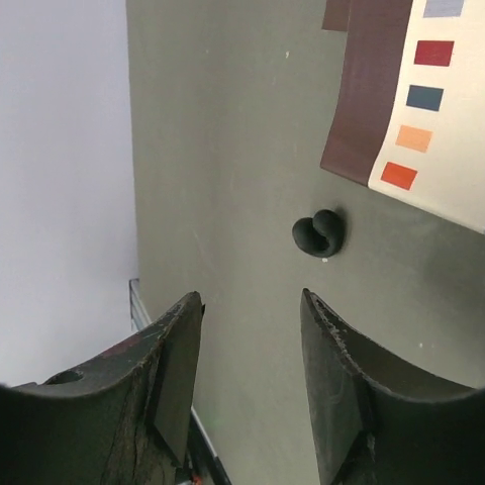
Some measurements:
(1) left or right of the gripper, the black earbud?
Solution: right
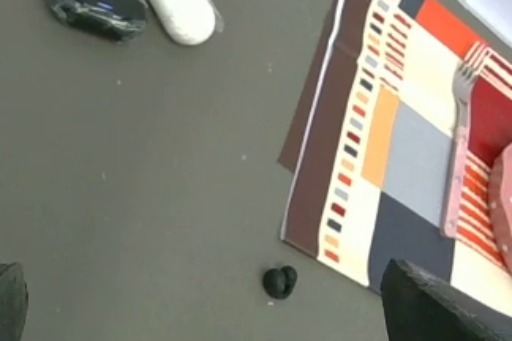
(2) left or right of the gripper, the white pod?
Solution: left
